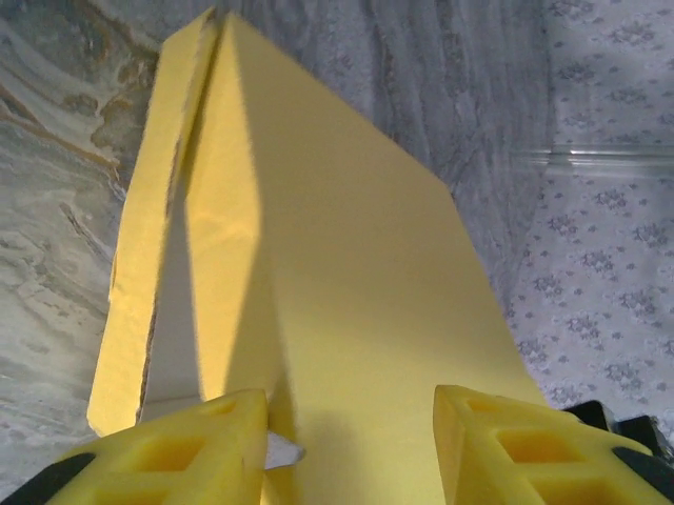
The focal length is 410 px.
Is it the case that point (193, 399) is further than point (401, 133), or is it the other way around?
point (401, 133)

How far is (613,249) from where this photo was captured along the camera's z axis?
2.239 ft

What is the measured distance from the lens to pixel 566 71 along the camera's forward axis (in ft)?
1.956

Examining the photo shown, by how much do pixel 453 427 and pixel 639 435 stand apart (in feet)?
0.712

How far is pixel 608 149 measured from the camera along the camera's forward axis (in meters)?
0.718

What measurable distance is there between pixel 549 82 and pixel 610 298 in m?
0.353

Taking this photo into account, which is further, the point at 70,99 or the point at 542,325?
the point at 542,325

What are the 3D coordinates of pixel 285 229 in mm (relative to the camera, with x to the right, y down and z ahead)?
(-16, -7, 120)

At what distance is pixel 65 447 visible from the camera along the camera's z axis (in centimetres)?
14.1

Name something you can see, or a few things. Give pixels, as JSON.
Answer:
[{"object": "box", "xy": [348, 262]}]

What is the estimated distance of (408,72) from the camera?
11.08 inches

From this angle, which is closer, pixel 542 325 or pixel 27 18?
pixel 27 18

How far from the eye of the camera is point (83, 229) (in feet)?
0.440

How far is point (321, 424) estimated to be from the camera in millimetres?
101

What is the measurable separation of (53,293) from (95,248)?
18 millimetres

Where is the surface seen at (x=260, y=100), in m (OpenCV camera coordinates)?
(-0.026, -0.050, 0.134)

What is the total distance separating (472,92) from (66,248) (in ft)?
1.159

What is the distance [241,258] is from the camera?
0.114m
